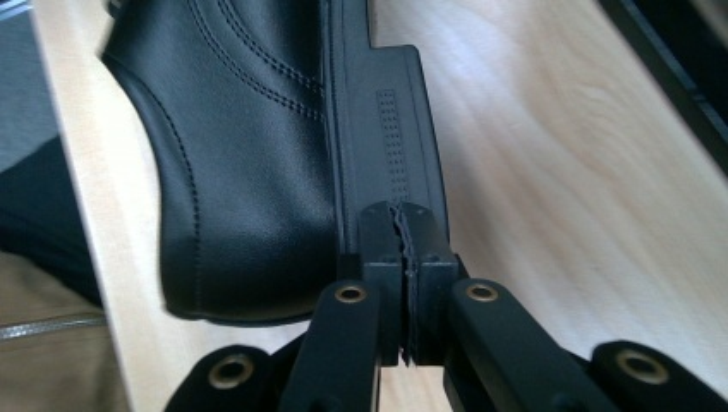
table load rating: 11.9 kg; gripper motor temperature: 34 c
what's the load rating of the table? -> 11.9 kg
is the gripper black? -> yes, it is
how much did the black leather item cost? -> can't tell from the photo
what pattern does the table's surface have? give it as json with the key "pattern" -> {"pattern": "wood grain"}
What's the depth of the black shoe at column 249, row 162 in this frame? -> 11.5 centimetres
